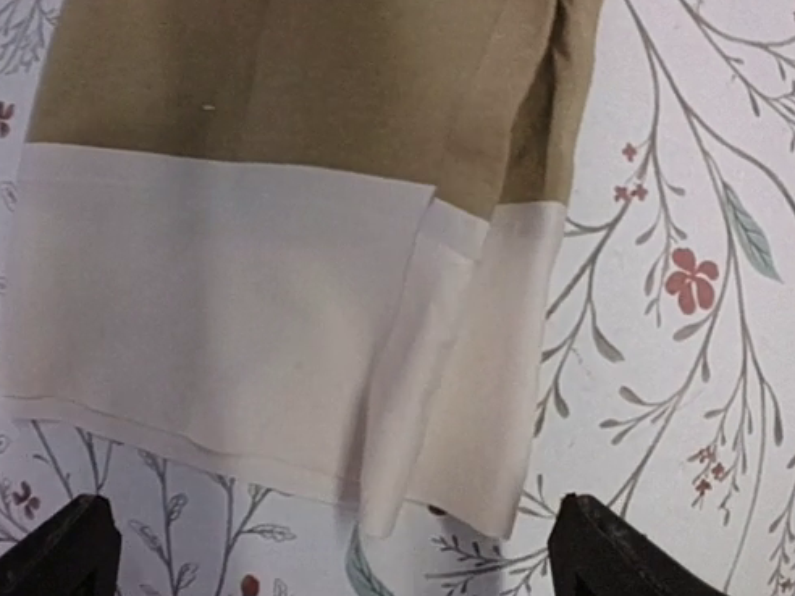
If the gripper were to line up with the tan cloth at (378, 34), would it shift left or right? right
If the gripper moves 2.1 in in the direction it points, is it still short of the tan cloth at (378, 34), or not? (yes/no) yes
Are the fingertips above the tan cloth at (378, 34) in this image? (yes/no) no
